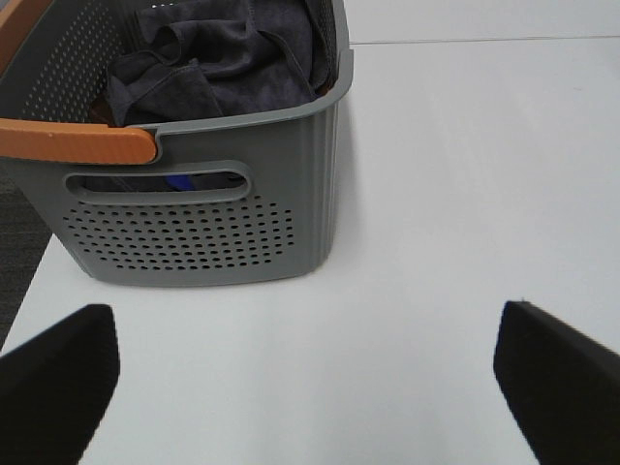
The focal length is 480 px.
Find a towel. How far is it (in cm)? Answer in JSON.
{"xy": [218, 58], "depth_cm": 53.5}
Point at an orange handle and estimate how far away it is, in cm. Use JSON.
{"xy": [78, 144], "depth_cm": 27.9}
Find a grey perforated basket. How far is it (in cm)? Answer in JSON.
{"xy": [204, 237], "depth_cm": 36.5}
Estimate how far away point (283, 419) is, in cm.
35.0
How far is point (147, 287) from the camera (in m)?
0.430
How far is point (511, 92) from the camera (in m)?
0.610
